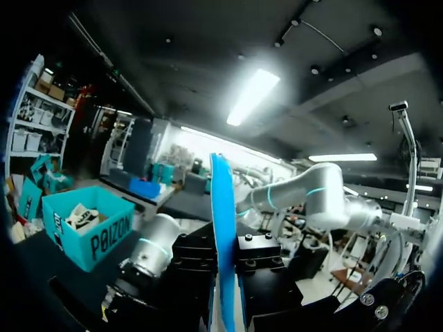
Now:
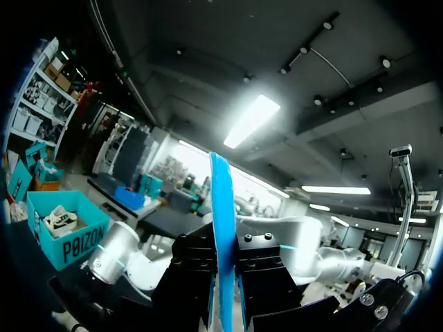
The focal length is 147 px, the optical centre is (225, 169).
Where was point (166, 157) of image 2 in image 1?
[170, 146]
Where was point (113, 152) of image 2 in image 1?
[117, 150]
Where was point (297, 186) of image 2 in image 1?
[304, 157]
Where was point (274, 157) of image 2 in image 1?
[278, 130]
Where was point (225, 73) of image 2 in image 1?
[219, 54]
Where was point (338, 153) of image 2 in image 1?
[340, 120]
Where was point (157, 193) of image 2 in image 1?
[170, 179]
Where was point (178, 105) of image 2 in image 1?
[175, 92]
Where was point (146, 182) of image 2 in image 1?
[158, 171]
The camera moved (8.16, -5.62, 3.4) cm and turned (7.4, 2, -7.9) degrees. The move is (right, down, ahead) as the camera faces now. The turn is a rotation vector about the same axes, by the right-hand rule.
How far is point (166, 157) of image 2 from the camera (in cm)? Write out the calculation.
Match in image 1: (170, 146)
Lens distortion: small
Corrected for the turn = (170, 146) rotated by (-7.4, -2, 7.9) degrees = (167, 157)
Shift in x = 167 - 166 = 1 px, too small to triangulate
Depth ≈ 490.2 cm
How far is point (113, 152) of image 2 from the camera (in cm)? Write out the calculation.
Match in image 1: (117, 150)
Lens distortion: too large to triangulate
Depth ≈ 365.1 cm
